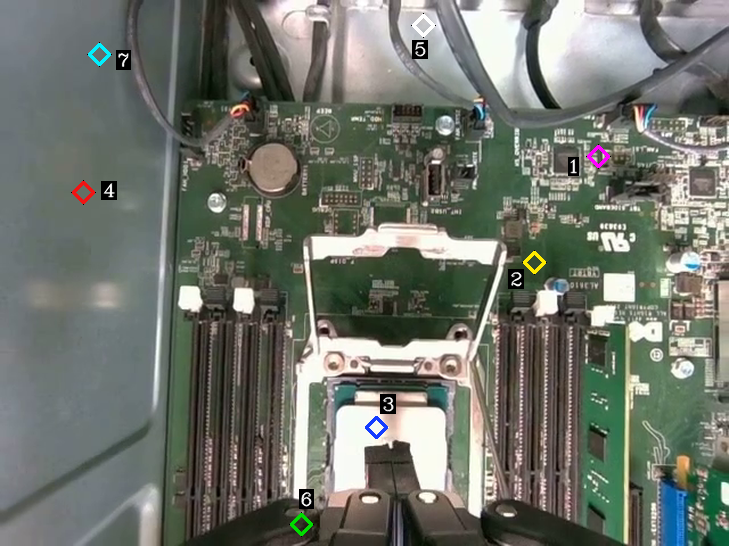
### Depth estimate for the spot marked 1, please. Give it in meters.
0.190 m

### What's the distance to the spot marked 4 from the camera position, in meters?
0.129 m

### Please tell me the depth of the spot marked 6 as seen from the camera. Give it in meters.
0.094 m

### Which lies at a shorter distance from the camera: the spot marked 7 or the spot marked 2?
the spot marked 7

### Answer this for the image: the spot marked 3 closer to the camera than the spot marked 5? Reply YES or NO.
YES

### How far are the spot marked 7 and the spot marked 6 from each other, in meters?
0.143 m

